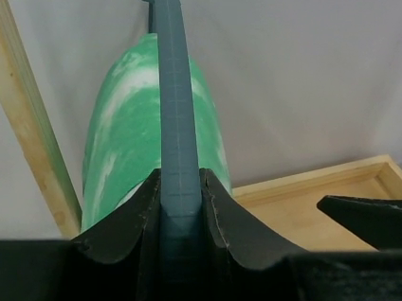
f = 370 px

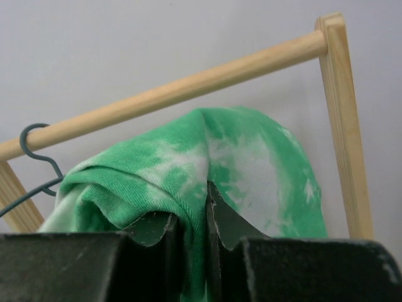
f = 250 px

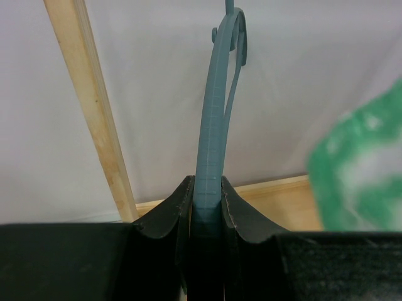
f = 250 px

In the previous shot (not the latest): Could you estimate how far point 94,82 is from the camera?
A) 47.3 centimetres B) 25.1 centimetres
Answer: A
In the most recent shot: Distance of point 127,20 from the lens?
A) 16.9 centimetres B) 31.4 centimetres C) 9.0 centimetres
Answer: B
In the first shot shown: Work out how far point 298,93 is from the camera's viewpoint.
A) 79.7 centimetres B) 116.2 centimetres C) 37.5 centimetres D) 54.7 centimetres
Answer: D
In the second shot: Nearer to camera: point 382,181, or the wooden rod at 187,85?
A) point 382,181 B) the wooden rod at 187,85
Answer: B
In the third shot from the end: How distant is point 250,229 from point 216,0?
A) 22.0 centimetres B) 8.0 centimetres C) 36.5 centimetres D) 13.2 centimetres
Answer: C
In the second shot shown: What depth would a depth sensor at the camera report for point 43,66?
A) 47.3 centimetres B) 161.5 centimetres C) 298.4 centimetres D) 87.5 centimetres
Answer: A
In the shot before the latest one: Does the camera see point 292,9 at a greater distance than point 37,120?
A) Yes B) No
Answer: B
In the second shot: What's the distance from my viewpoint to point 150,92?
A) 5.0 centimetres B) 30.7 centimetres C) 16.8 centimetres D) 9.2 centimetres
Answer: B
